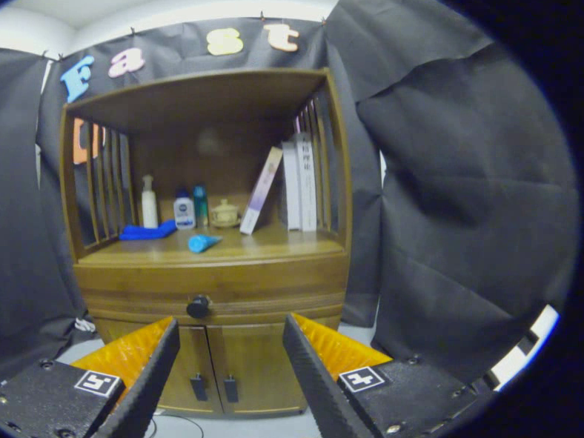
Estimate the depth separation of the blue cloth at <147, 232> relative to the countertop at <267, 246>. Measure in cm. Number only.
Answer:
9.8
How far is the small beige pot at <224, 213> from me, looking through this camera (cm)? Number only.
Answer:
73.4
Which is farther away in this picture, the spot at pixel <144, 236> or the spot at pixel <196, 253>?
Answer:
spot at pixel <144, 236>
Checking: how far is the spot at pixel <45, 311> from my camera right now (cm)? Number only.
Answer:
69.4
